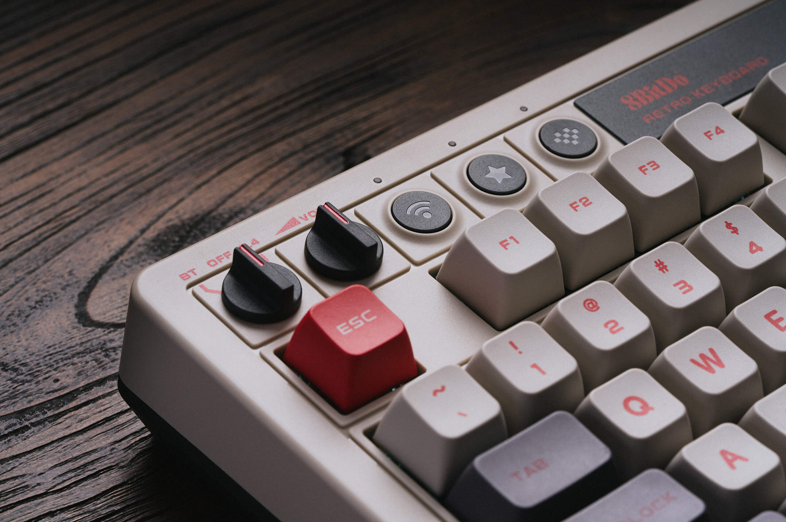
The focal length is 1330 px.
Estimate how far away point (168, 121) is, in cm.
34.5
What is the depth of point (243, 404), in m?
0.250
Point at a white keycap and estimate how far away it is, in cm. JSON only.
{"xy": [441, 427], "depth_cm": 23.5}
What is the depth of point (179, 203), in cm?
33.0
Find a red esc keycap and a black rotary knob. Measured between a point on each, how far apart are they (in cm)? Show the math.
Red esc keycap: pixel (351, 349), depth ≈ 24.7 cm
Black rotary knob: pixel (342, 246), depth ≈ 27.1 cm
Offset across the image ≈ 2.0 cm
Depth offset = 27.1 - 24.7 = 2.4 cm
Total distance = √(offset across the image² + depth offset²) = √(2.0² + 2.4²) = 3.1 cm
